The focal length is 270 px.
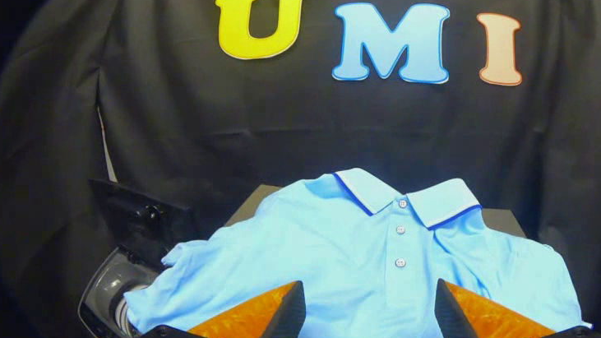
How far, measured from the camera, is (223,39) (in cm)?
78.3

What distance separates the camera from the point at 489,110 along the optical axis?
0.682m

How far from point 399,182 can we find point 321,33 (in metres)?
0.639

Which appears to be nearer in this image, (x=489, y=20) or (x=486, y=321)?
(x=486, y=321)

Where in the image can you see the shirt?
(371,287)

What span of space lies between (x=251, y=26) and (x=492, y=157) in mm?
988

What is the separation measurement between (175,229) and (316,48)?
94.3cm

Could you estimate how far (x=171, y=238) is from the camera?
100.4 centimetres

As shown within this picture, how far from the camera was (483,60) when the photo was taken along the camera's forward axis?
0.622 meters

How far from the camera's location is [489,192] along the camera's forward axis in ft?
2.609

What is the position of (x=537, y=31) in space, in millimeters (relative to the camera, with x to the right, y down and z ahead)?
(736, -571, 496)

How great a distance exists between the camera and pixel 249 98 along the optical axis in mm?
859

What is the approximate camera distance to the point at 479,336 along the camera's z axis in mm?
66

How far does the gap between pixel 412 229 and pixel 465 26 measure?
794 millimetres

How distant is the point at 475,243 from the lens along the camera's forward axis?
180 mm

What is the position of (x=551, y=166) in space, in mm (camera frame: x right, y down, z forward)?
(835, -18, 599)

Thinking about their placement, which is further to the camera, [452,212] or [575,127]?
[575,127]

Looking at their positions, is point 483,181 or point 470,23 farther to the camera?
point 483,181
